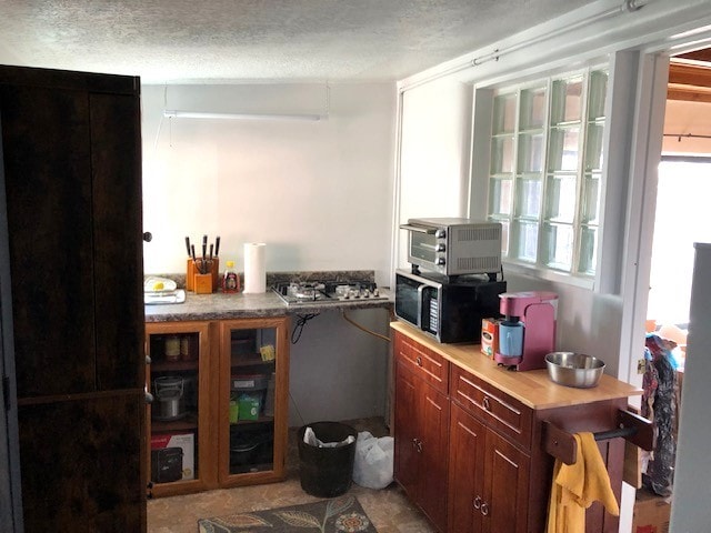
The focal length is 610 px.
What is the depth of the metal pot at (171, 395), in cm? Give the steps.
Endpoints: (169, 376), (169, 420)
True span ~ 23.4 cm
Span in the image = 420 - 376 = 44 px
Depth = focal length * true span / span in the image = 610 * 23.4 / 44 = 324.4 cm
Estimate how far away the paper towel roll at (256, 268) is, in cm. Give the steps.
Endpoints: (254, 242), (254, 294)
True span ~ 31.0 cm
Span in the image = 294 - 242 = 52 px
Depth = focal length * true span / span in the image = 610 * 31.0 / 52 = 363.7 cm
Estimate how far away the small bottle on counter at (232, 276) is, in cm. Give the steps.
Endpoints: (231, 260), (231, 292)
True span ~ 19.6 cm
Span in the image = 292 - 260 = 32 px
Depth = focal length * true span / span in the image = 610 * 19.6 / 32 = 373.6 cm
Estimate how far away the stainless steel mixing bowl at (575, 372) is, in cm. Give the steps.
Endpoints: (545, 361), (603, 370)
True span ~ 22.0 cm
Span in the image = sqrt((603 - 545)**2 + (370 - 361)**2) = 59 px
Depth = focal length * true span / span in the image = 610 * 22.0 / 59 = 227.5 cm
